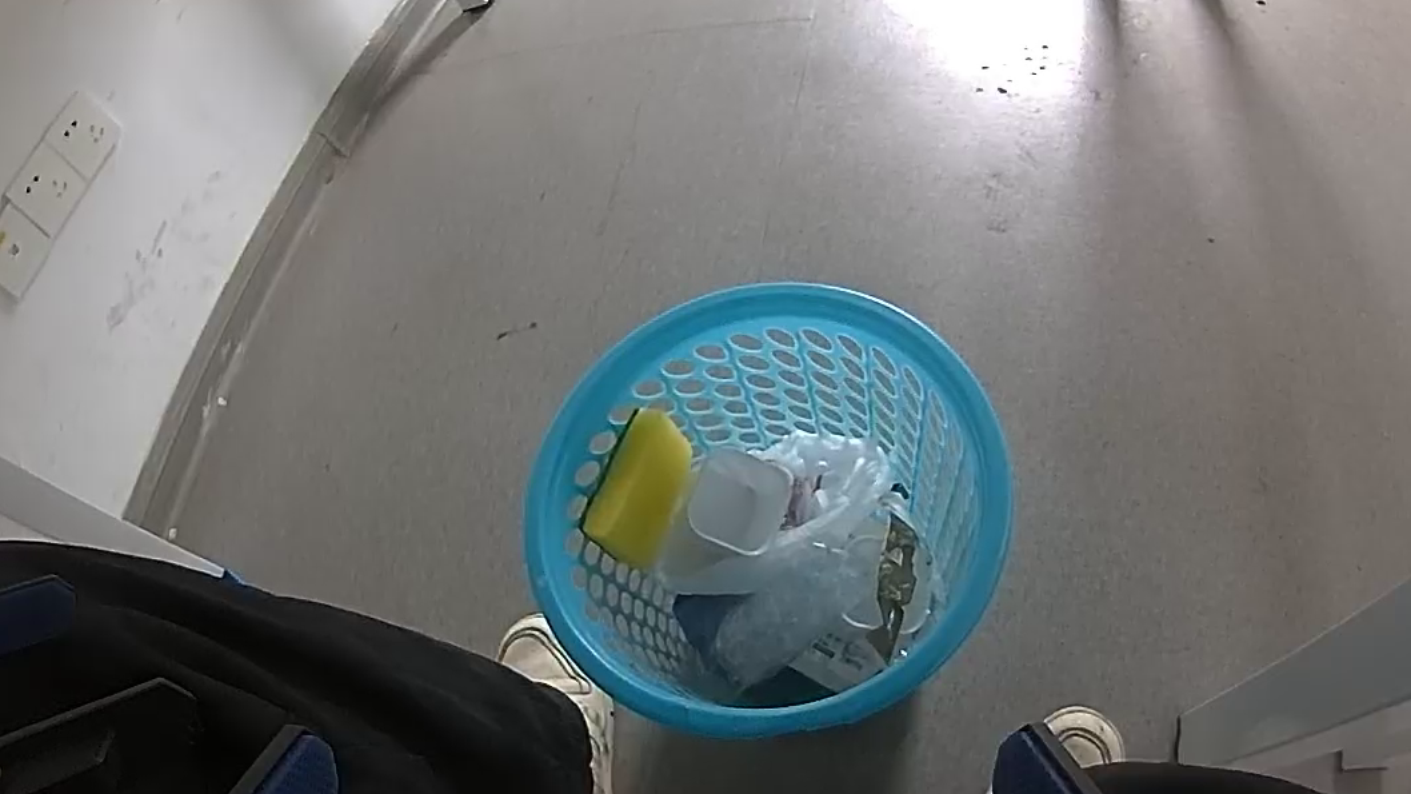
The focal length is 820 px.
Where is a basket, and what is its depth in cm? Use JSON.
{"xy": [747, 364], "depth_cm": 53.0}
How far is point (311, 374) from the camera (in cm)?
95.3
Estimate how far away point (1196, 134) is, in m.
0.707
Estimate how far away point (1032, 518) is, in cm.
62.4
